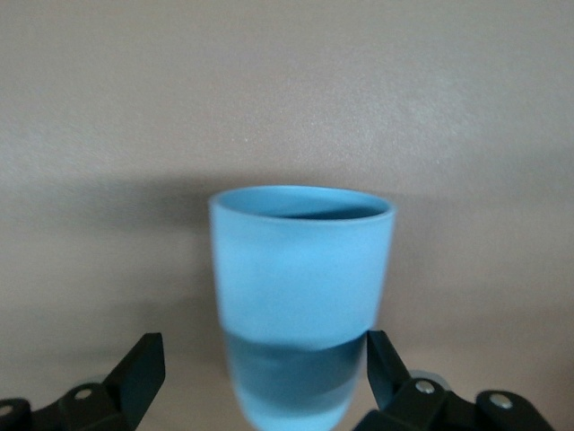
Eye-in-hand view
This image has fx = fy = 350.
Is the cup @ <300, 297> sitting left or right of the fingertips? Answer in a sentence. To bring the tool in line with the cup @ <300, 297>, nudge it right.
